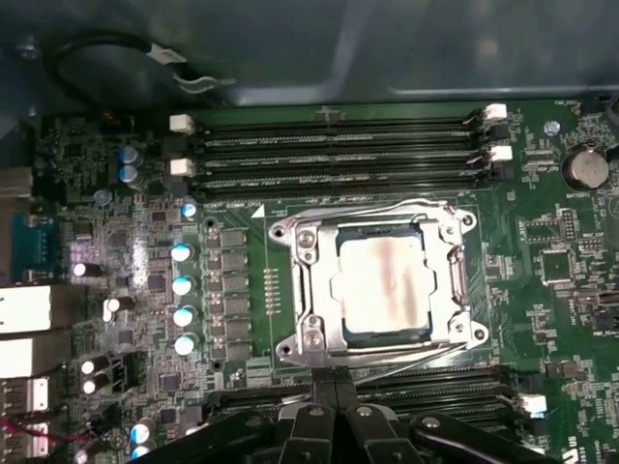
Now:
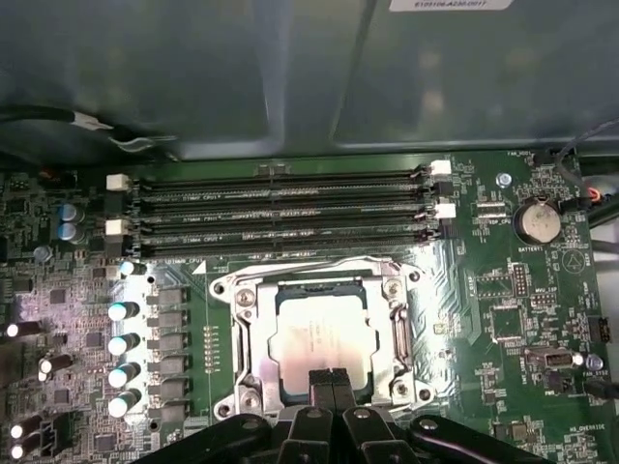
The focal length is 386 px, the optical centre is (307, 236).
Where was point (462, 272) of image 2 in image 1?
[513, 217]
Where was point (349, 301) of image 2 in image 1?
[408, 242]
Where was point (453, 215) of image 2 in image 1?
[509, 156]
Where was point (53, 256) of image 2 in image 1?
[112, 200]
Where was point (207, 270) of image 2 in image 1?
[266, 213]
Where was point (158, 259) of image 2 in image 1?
[217, 202]
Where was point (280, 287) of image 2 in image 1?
[339, 229]
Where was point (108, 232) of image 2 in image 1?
[174, 171]
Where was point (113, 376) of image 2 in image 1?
[178, 315]
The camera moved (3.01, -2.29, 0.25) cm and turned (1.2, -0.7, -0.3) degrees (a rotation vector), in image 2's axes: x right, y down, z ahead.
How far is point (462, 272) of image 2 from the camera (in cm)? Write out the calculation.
In image 1: (513, 217)
Lens distortion: small
Without the rotation = (513, 217) rotated by (-1.2, 0.7, 0.3) degrees = (519, 226)
Shift in x = 519 − 462 = 57 px
Pixels from centre = 519 − 307 = 212 px
Depth = (focal length × move right − pixels from centre × move ahead) / shift = (386 × 3.01 − 212 × 0.25) / 57 = (1161.86 − 53) / 57 = 1108.86 / 57 = 19.5 cm
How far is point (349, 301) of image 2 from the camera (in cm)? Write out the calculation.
In image 1: (408, 242)
Lens distortion: small
Without the rotation = (408, 242) rotated by (-1.2, 0.7, 0.3) degrees = (413, 251)
Shift in x = 413 − 349 = 64 px
Pixels from centre = 413 − 307 = 106 px
Depth = (focal length × move right − pixels from centre × move ahead) / shift = (386 × 3.01 − 106 × 0.25) / 64 = (1161.86 − 26.5) / 64 = 1135.36 / 64 = 17.7 cm
